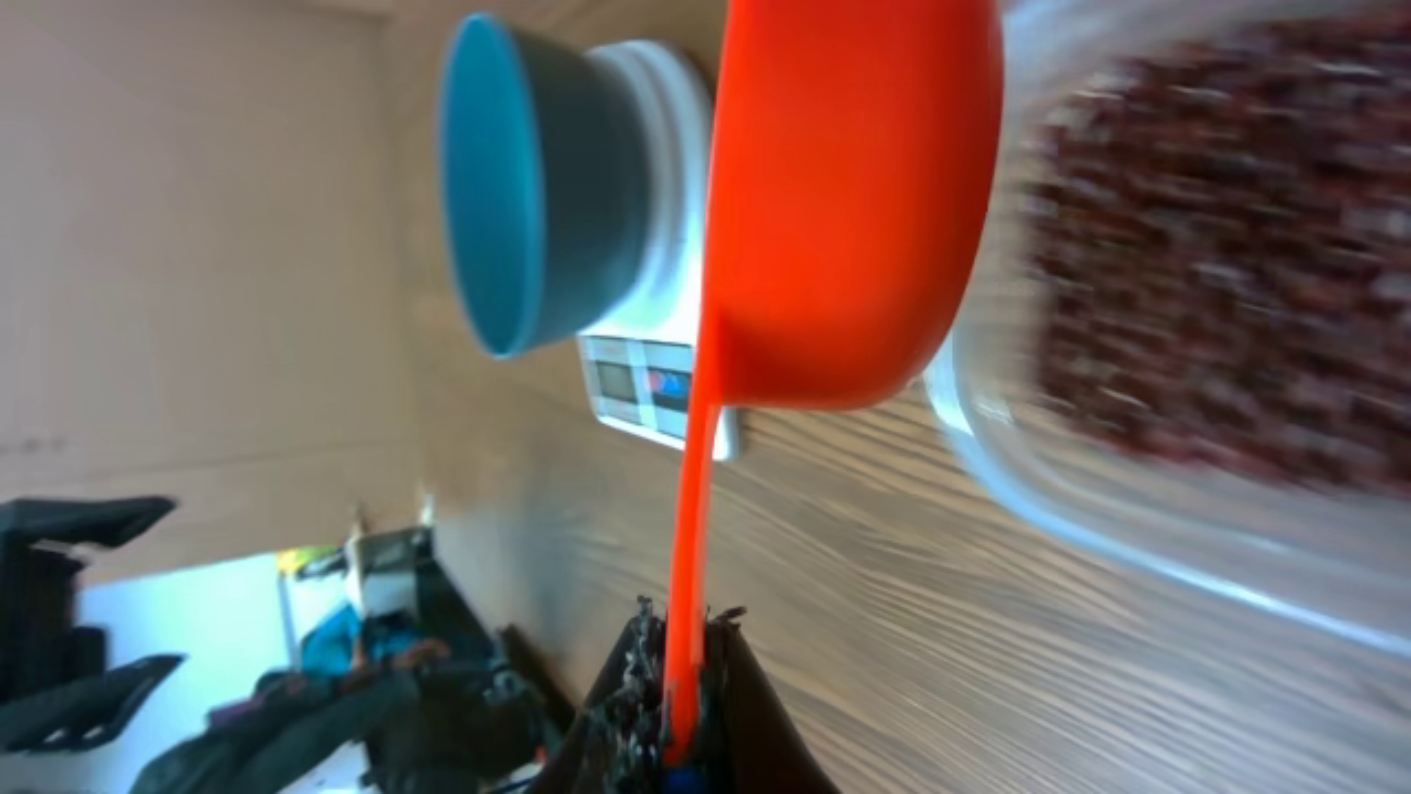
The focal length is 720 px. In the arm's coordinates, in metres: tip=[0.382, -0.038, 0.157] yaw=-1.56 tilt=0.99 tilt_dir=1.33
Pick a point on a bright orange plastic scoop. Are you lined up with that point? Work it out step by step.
Bright orange plastic scoop: at (860, 102)
Where the gripper would land if lowered straight down: (1136, 490)
Offset right in the picture ≈ 0.004 m
Offset up in the picture ≈ 0.070 m
Picture right, in the arm's axes = (cos(yaw), sin(yaw)) = (cos(-1.56), sin(-1.56)) = (0.011, -1.000)
Picture up, in the arm's axes = (-sin(yaw), cos(yaw)) = (1.000, 0.011)
Move = offset right × picture right + offset up × picture up = 0.004 × (0.011, -1.000) + 0.070 × (1.000, 0.011) = (0.070, -0.003) m
New position = tip + move = (0.382, -0.038) + (0.070, -0.003) = (0.452, -0.041) m
Distance to move = √(0.070² + (-0.003)²) = 0.070 m
Lined up (within 0.02 m)? 0.070 ≥ 0.02, so no
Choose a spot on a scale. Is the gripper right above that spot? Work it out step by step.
Scale: at (640, 342)
Where the gripper would land if lowered straight down: (1136, 490)
Offset right in the picture ≈ -0.290 m
Offset up in the picture ≈ -0.006 m (as if seen from straight overhead; perspective puts the point's pixel above the landing spot)
Picture right, in the arm's axes = (cos(yaw), sin(yaw)) = (cos(-1.56), sin(-1.56)) = (0.011, -1.000)
Picture up, in the arm's axes = (-sin(yaw), cos(yaw)) = (1.000, 0.011)
Move = offset right × picture right + offset up × picture up = -0.290 × (0.011, -1.000) + (-0.006) × (1.000, 0.011) = (-0.009, 0.290) m
New position = tip + move = (0.382, -0.038) + (-0.009, 0.290) = (0.373, 0.252) m
Distance to move = √((-0.009)² + 0.290²) = 0.290 m
Lined up (within 0.02 m)? 0.290 ≥ 0.02, so no
